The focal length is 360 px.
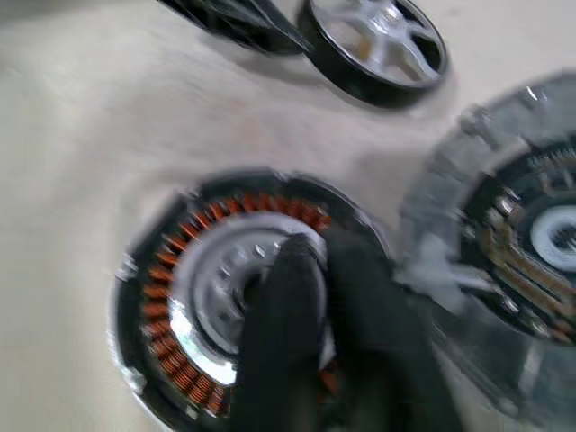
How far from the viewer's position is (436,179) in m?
0.117

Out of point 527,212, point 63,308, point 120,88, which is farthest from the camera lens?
point 120,88

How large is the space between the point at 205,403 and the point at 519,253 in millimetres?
99

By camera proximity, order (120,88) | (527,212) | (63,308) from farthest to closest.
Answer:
(120,88), (63,308), (527,212)

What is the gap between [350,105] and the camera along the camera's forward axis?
191 mm

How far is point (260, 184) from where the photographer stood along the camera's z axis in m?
0.127

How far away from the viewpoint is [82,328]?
5.03 inches

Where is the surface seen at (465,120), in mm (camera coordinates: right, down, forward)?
(59, -31, 115)

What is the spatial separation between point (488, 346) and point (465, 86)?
164 millimetres

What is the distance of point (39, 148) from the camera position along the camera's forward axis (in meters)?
0.156

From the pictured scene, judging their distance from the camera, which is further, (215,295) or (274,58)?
(274,58)

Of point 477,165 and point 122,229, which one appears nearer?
point 477,165

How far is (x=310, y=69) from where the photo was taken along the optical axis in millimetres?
199

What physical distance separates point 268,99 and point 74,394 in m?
0.154

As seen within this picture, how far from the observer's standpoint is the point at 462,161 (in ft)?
0.372

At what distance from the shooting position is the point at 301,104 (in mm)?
189

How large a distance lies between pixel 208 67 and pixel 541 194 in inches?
6.26

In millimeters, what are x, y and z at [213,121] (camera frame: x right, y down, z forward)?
(-35, -46, 174)

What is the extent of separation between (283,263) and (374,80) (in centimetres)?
12.9

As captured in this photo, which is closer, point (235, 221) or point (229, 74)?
point (235, 221)

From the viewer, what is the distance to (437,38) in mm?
198

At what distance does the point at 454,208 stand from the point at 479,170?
1.4cm

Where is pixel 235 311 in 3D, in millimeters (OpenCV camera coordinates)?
(-16, 31, 113)
